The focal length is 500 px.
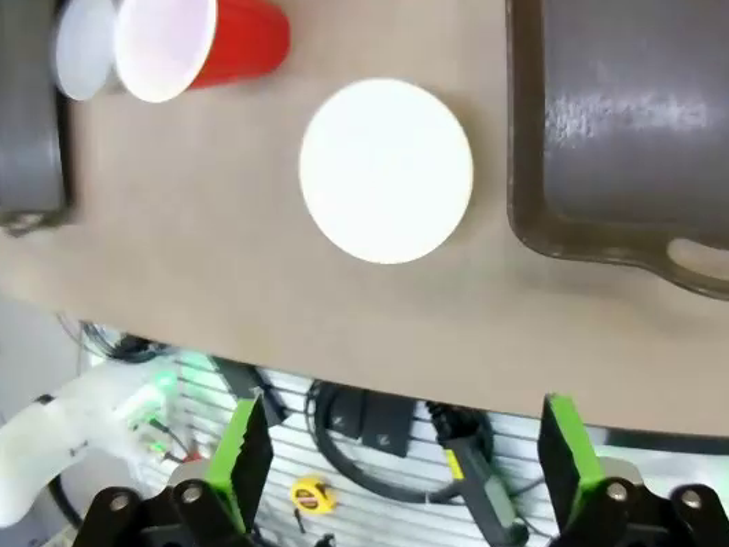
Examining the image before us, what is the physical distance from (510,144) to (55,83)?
50.8 cm

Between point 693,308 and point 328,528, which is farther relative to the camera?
point 328,528

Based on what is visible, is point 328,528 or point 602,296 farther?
point 328,528

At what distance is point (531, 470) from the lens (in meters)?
0.524

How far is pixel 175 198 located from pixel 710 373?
0.471 metres

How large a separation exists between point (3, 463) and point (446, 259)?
0.627 m

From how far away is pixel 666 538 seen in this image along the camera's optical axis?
0.077 m

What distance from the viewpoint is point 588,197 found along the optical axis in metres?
0.289

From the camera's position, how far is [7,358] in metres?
2.738

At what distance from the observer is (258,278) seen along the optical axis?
0.427 m

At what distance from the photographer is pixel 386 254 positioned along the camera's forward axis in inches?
12.03

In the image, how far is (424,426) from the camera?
56.2cm

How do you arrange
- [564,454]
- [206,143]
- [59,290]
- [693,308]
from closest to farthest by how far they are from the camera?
1. [564,454]
2. [693,308]
3. [206,143]
4. [59,290]

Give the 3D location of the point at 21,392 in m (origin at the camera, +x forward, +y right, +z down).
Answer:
(2.776, -2.356, 0.805)

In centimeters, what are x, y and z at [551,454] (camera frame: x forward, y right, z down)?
(11.5, 4.7, 4.6)

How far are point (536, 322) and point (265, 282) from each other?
0.226 meters

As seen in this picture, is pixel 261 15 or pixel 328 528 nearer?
pixel 261 15

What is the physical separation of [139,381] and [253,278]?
44.0cm

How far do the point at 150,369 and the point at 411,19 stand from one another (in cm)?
65.9

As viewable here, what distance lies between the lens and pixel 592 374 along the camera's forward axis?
0.323m

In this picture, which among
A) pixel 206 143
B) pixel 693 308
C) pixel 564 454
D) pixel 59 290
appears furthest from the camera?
pixel 59 290

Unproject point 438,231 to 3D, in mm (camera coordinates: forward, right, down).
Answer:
(288, 43, -24)

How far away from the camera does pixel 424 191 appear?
0.289 meters
